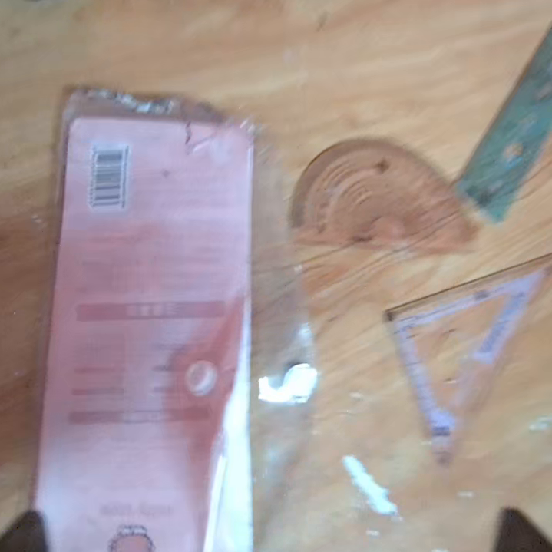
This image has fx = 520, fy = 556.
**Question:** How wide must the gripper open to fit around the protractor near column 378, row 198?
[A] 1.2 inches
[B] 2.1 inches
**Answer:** [B] 2.1 inches

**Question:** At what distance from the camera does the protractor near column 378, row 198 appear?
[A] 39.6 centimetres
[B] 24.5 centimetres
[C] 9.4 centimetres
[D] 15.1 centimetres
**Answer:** [B] 24.5 centimetres

